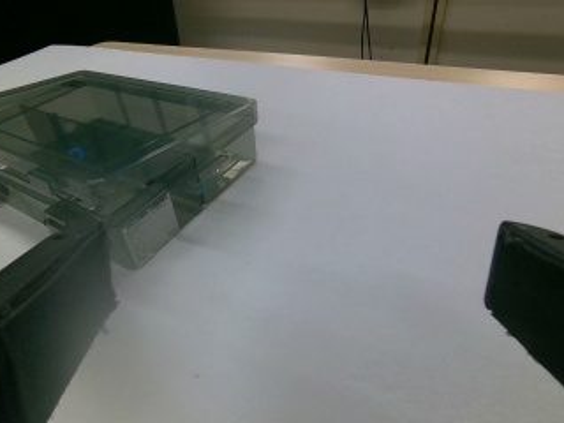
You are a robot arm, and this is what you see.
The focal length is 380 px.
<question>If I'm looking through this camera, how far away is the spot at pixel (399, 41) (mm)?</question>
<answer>1430 millimetres</answer>
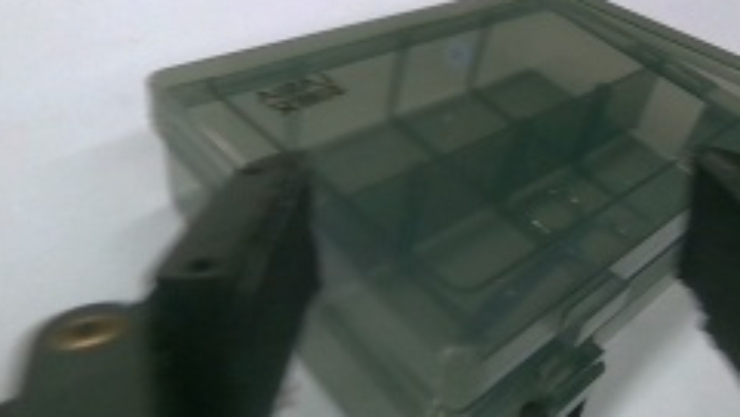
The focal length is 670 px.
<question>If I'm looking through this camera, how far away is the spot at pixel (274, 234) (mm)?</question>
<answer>80 millimetres</answer>
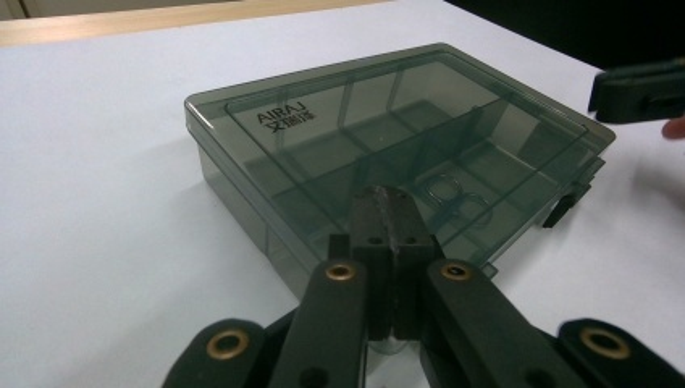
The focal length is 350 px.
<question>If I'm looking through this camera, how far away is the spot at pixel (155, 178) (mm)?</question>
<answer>179 millimetres</answer>
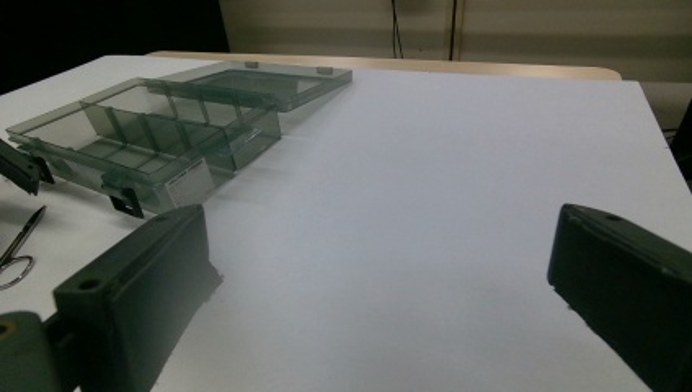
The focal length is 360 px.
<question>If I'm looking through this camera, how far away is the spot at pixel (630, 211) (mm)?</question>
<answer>209 millimetres</answer>
